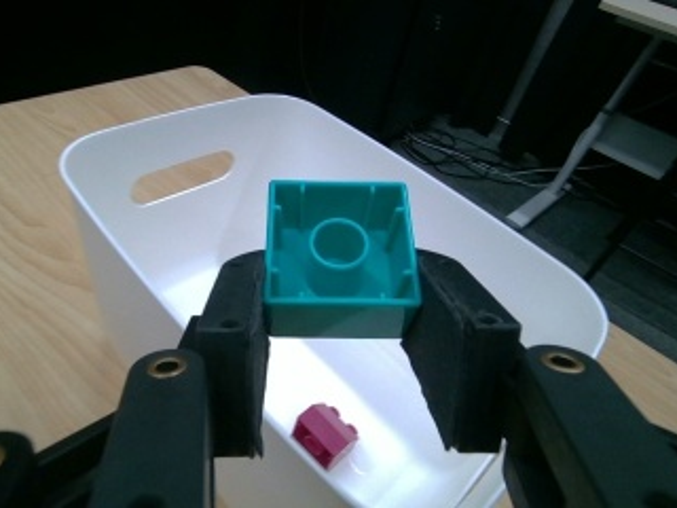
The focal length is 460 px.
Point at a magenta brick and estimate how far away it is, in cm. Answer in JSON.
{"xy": [326, 432], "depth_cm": 27.1}
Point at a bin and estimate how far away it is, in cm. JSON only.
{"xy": [117, 170], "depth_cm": 27.5}
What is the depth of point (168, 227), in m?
0.33
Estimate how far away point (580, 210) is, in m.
1.89
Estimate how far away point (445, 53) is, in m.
1.75
